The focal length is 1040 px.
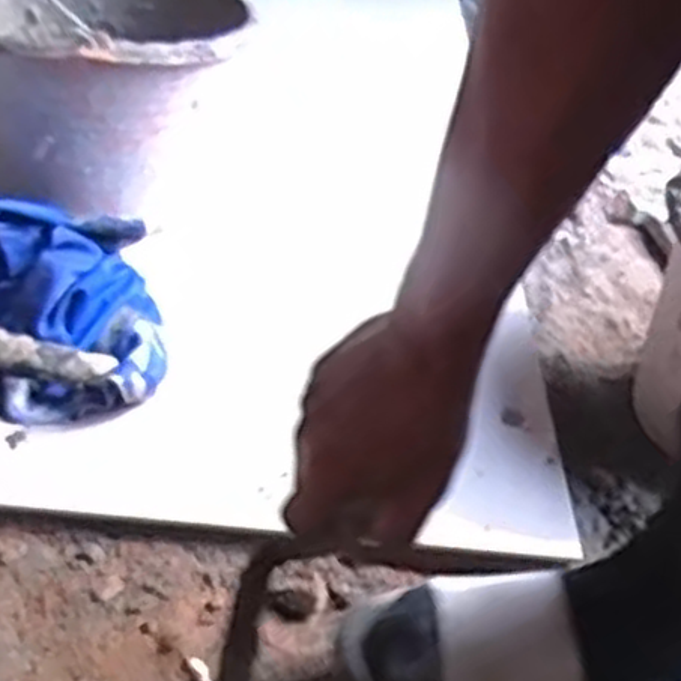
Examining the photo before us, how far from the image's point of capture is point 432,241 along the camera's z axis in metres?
0.43

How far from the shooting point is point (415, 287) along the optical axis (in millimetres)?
445

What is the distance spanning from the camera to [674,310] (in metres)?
0.85

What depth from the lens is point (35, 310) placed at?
2.686ft

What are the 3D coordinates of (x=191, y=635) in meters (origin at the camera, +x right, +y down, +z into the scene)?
(-0.098, 0.194, 0.660)

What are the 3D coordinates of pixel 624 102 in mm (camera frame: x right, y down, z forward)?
(101, -83, 396)

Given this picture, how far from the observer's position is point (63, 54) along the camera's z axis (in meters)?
0.86

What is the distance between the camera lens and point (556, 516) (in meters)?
0.79

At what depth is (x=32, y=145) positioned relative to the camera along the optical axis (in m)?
0.94

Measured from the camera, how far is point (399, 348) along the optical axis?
453mm

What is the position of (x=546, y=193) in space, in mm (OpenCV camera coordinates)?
(78, -54, 412)

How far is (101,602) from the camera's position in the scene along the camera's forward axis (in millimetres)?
677
